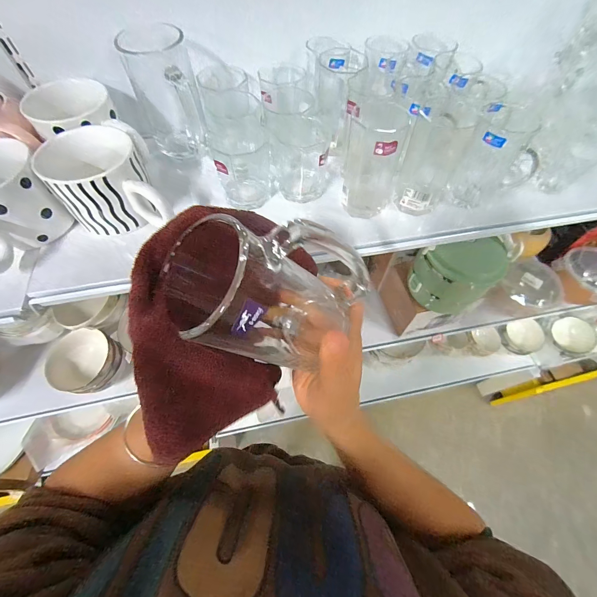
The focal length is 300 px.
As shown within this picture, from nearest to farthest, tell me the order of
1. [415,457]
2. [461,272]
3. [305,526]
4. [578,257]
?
[305,526] → [461,272] → [578,257] → [415,457]

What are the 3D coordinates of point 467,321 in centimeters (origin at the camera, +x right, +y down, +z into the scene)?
(41.3, 5.7, 72.6)

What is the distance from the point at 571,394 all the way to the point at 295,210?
1.602 meters

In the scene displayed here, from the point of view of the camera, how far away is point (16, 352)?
0.711 meters

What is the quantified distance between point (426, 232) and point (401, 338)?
15.19 inches

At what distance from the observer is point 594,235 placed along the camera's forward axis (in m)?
0.698

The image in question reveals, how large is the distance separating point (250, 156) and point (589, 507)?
5.701 feet

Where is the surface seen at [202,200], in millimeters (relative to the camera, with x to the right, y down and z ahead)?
(-131, -135, 406)

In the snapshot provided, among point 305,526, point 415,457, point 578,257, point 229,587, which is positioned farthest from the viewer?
point 415,457

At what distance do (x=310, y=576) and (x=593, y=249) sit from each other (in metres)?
0.915

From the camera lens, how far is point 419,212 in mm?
379

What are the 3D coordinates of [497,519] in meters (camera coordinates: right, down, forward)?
(0.763, 0.849, 1.138)

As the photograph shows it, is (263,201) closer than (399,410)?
Yes

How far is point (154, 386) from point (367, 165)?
0.354m

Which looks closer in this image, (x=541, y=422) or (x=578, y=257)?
(x=578, y=257)

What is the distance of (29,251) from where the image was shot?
348 mm

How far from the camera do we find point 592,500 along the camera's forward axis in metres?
1.179

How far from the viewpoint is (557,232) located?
757 mm

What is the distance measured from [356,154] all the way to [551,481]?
59.48 inches

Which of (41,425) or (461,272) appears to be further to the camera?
(41,425)

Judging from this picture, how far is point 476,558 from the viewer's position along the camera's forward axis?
22.5 centimetres

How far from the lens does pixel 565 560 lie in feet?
3.452

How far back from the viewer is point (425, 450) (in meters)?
1.257
